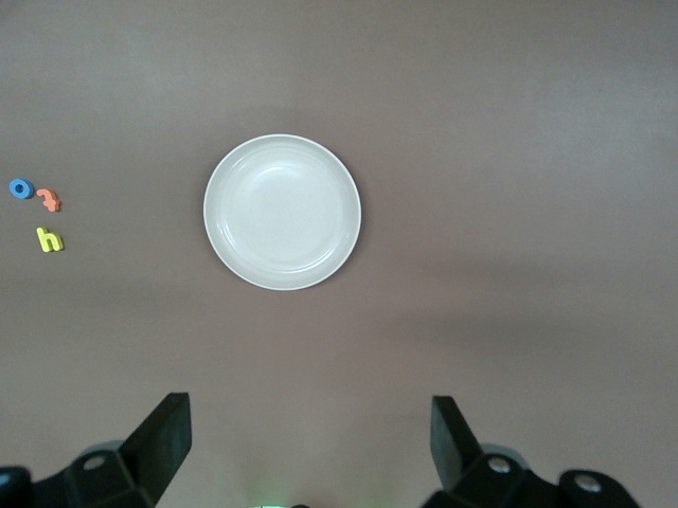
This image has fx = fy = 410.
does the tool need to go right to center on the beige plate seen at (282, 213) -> Nope.
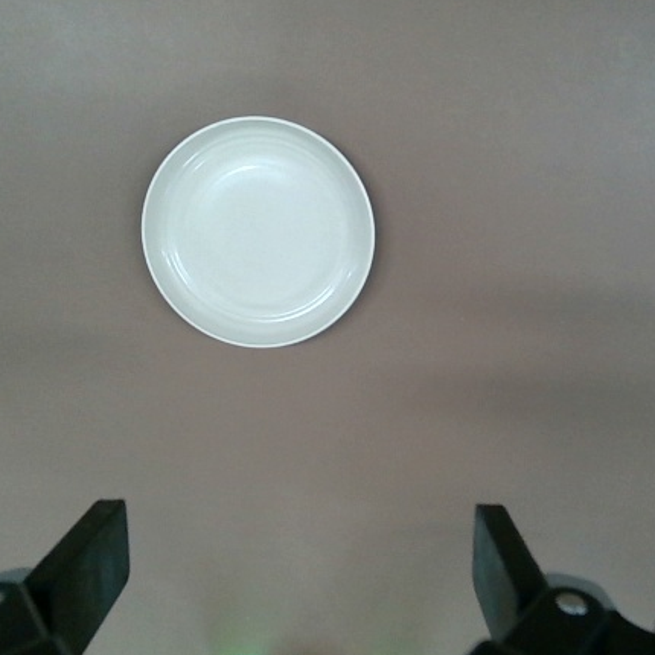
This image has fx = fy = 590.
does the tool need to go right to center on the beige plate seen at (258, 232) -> Nope.
